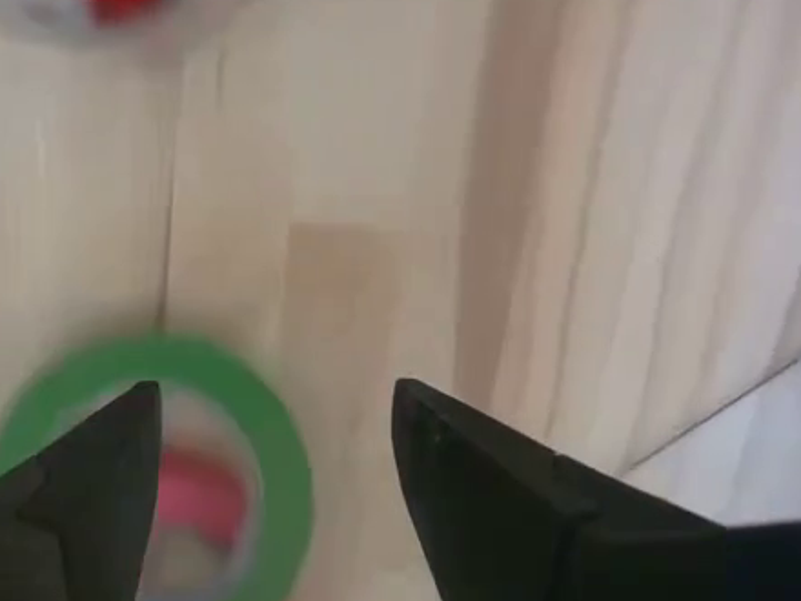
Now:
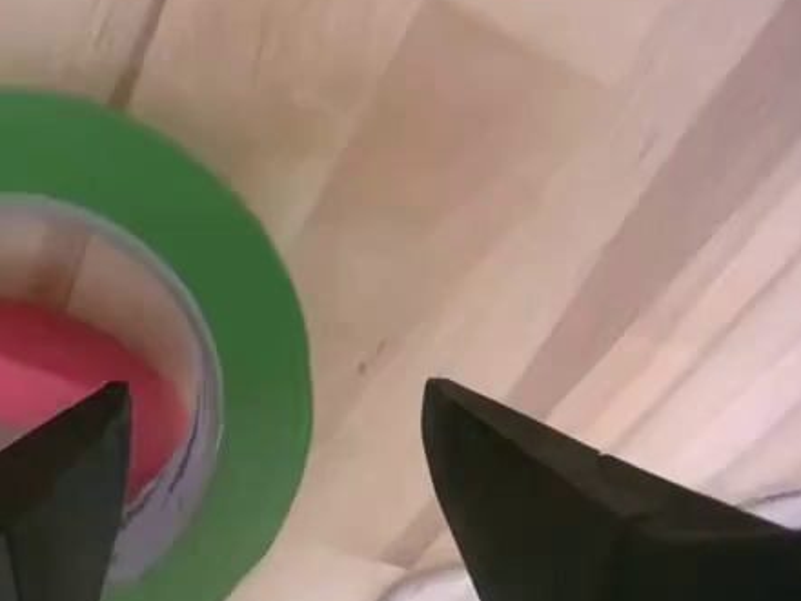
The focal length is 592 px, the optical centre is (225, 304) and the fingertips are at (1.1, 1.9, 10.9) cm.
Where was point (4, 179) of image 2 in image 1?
[120, 375]
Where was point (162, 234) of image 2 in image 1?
[200, 383]
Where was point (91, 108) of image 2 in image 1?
[149, 331]
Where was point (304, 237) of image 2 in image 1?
[280, 373]
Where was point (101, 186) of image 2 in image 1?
[164, 367]
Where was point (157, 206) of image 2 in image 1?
[193, 370]
